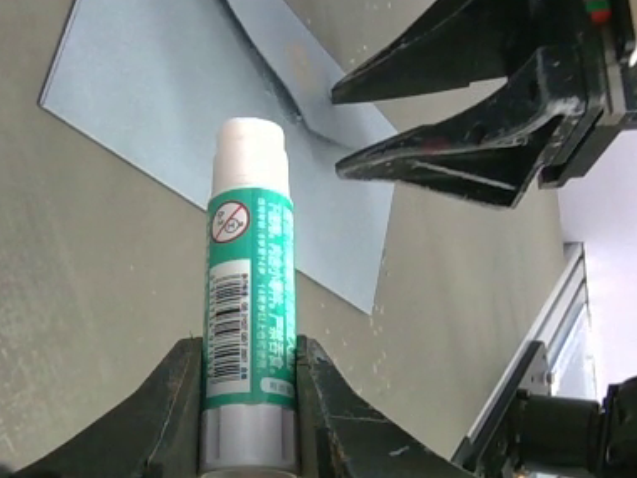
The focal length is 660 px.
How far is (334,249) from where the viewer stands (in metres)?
0.33

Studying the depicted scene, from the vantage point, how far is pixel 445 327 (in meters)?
0.46

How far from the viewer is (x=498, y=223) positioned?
55.5cm

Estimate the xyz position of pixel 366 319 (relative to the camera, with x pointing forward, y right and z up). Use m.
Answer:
(0.362, 0.025, -0.044)

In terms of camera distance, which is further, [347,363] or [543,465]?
[543,465]

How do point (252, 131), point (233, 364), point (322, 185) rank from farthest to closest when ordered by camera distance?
point (322, 185), point (252, 131), point (233, 364)

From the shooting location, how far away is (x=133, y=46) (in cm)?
22.5

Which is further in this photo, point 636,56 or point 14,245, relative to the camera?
point 636,56

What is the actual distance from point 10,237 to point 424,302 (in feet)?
0.97

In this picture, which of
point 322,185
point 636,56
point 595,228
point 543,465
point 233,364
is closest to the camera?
point 233,364

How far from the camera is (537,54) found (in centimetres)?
22.2

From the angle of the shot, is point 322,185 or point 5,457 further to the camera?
point 322,185

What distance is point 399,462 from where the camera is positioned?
80 millimetres

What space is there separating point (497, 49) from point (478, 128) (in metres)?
0.06

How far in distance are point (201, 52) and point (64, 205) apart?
0.09 meters

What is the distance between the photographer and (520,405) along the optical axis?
1.790 ft

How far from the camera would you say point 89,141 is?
207 millimetres

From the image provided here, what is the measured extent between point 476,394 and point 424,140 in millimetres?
294

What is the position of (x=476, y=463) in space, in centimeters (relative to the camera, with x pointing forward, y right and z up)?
(47.3, 11.2, -16.0)

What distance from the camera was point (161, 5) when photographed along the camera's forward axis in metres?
0.24

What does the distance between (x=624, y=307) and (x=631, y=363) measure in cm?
7.6

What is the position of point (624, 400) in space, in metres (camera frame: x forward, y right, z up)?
(0.492, 0.220, -0.117)

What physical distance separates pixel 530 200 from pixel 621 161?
0.17m
